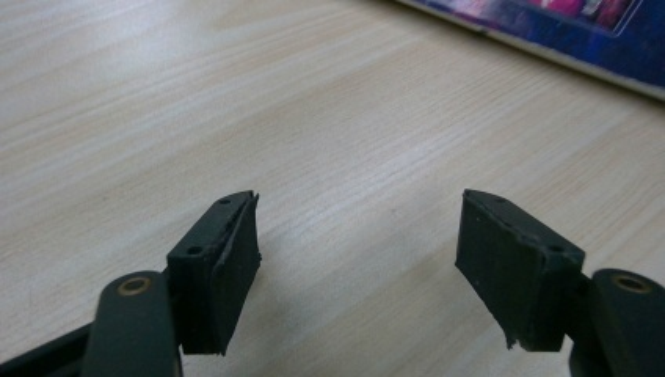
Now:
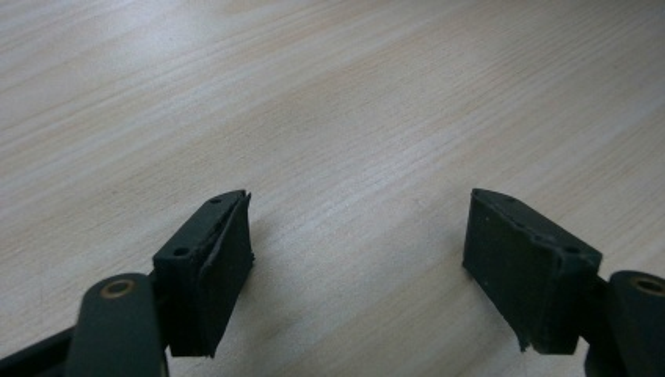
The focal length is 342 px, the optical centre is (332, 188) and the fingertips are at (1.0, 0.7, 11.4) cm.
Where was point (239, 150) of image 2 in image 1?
[227, 160]
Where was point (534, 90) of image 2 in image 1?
[500, 111]
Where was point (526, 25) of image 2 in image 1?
[494, 51]
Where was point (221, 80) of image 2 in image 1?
[211, 93]
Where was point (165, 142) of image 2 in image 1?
[155, 150]
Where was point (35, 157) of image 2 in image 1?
[24, 163]
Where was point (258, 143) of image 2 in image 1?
[245, 154]
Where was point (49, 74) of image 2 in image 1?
[38, 81]
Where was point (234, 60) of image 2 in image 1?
[224, 73]
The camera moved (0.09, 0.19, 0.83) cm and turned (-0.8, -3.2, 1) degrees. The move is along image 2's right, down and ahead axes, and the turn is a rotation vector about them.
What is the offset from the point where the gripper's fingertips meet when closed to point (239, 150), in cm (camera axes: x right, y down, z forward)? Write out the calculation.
Match in image 1: (227, 160)
Lens distortion: small
Without the rotation = (227, 160) rotated by (0.8, 3.2, -1) degrees = (247, 157)
Shift in x = 247 - 239 = 8 px, too small to triangulate
Depth ~ 12.2 cm
Right of the camera = (x - centre x) * depth / focal length = (239 - 332) * 12.2 / 342 = -3.3 cm
Down from the camera = (y - centre y) * depth / focal length = (150 - 188) * 12.2 / 342 = -1.4 cm
From the fingertips = (right, down, depth) - fingertips = (-3.3, -1.4, 12.2) - (1.0, 0.7, 11.4) = (-4.3, -2.1, 0.8) cm
Between the fingers? maybe
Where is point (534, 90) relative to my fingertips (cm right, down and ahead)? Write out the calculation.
Match in image 1: (500, 111)
Lens distortion: small
Without the rotation = (500, 111) rotated by (0.8, 3.2, -1) degrees = (524, 100)
Shift in x = 524 - 534 = -10 px
Pixels from centre = 524 - 332 = 192 px
Depth = (focal length * move right - pixels from centre * move ahead) / shift = (342 * 0.09 - 192 * 0.83) / (-10) = (30.78 - 159.36) / (-10) = -128.58 / (-10) = 12.9 cm
Right of the camera = (x - centre x) * depth / focal length = (534 - 332) * 12.9 / 342 = 7.6 cm
Down from the camera = (y - centre y) * depth / focal length = (90 - 188) * 12.9 / 342 = -3.7 cm
From the fingertips = (right, down, depth) - fingertips = (7.6, -3.7, 12.9) - (1.0, 0.7, 11.4) = (6.6, -4.4, 1.5) cm
Between the fingers? no
